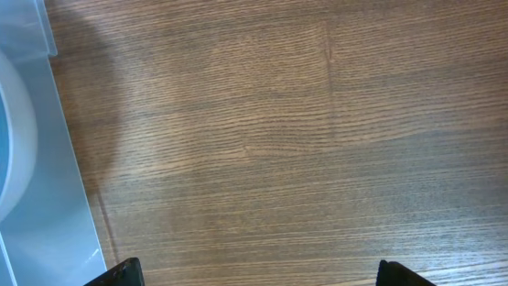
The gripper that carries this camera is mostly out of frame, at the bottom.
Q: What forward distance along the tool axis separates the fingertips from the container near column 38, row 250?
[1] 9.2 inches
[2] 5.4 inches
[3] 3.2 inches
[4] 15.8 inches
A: 2
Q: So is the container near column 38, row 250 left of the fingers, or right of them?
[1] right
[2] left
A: 2
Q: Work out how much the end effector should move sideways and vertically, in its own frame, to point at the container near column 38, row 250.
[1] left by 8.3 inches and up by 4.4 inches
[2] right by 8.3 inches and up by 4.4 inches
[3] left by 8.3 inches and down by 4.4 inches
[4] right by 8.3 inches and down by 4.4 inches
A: 3
